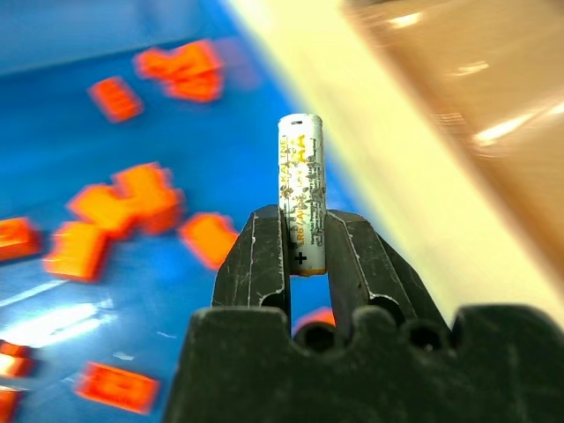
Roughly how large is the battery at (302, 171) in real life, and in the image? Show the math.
Actual size ~ 5.2 cm
Endpoints: (302, 114), (302, 275)
Size in the image = 275 - 114 = 161 px
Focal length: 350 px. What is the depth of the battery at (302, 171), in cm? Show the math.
Depth = focal length * actual size / size in the image = 350 * 5.2 / 161 = 11.3 cm
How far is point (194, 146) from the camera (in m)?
0.246
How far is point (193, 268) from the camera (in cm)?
21.1
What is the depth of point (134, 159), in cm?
23.3
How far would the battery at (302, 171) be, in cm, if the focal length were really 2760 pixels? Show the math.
Depth = focal length * actual size / size in the image = 2760 * 5.2 / 161 = 89.1 cm
